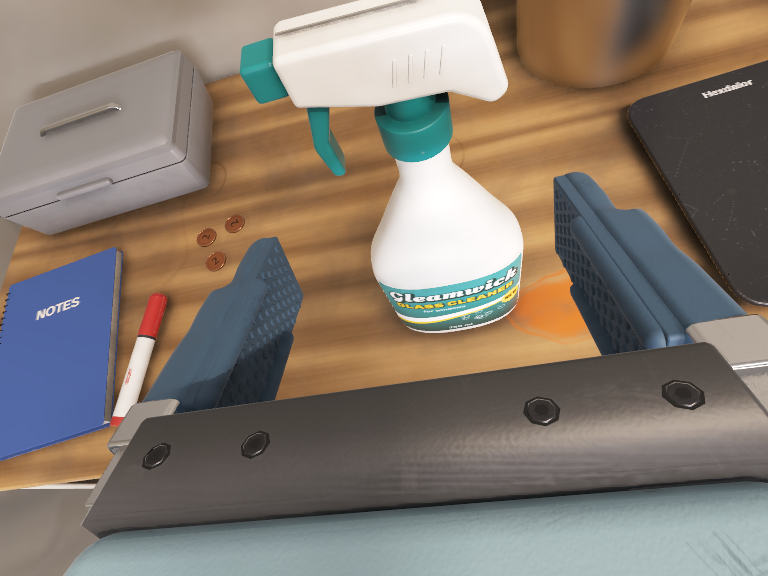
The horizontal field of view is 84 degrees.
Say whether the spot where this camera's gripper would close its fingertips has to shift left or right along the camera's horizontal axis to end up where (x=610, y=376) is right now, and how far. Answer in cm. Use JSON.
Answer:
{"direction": "right", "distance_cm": 2.1}

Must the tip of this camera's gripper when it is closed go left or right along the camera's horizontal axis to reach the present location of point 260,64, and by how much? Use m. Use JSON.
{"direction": "left", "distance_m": 0.056}

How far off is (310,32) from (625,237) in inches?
4.92

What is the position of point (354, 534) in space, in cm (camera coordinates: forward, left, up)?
(5.1, 0.4, -3.0)

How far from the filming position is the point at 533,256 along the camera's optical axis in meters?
0.384

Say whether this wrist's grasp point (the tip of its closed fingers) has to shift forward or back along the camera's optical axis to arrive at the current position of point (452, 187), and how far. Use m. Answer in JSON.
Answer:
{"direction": "forward", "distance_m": 0.069}

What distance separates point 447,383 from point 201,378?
62 millimetres

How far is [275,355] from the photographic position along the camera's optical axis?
135 millimetres

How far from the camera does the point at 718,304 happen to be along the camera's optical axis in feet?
0.255

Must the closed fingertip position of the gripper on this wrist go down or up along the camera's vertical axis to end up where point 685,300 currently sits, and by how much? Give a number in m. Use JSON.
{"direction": "down", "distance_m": 0.019}

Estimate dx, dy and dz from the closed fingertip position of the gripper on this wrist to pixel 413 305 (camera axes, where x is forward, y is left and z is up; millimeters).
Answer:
(162, -11, -29)

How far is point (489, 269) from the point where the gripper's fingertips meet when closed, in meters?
0.135

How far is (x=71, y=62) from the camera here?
58.1 cm

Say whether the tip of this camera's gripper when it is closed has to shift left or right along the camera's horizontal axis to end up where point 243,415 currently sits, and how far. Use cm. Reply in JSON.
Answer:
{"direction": "left", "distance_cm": 3.5}

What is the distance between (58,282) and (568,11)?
2.004 ft

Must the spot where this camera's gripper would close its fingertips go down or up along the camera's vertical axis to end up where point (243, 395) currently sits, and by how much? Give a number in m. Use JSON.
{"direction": "down", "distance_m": 0.045}

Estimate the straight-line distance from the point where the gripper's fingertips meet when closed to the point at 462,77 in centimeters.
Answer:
6.7

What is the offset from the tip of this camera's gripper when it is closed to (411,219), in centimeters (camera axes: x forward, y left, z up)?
(8.2, -0.4, 2.1)

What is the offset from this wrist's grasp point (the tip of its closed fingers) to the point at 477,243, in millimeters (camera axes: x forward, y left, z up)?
(104, -45, 10)

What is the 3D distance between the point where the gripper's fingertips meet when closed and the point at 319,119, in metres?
0.071
